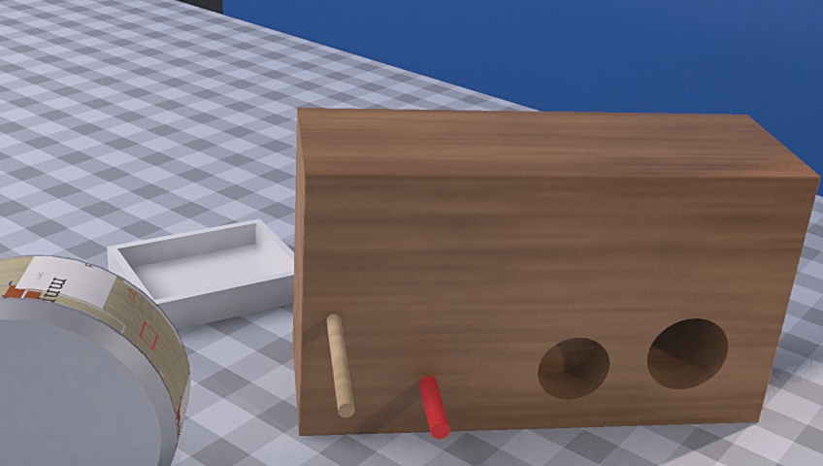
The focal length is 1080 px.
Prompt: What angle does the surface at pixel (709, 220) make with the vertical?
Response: 0°

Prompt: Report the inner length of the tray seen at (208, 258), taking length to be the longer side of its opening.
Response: 6.7cm

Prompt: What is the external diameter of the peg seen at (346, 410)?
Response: 0.5cm

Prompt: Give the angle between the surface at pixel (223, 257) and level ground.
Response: 0°

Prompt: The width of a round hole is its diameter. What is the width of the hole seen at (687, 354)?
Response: 3.1cm

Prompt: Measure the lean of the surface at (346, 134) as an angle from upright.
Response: 90°

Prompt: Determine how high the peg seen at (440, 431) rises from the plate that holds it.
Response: 2.8cm

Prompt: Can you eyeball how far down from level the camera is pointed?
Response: 26°

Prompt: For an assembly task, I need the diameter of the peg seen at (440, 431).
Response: 0.7cm

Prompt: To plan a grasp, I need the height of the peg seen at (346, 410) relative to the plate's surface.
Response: 5.3cm

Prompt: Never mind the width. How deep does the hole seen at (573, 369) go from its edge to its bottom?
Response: 1.8cm

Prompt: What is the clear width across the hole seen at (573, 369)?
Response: 2.7cm

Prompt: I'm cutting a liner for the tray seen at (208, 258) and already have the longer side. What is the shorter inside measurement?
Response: 5.0cm

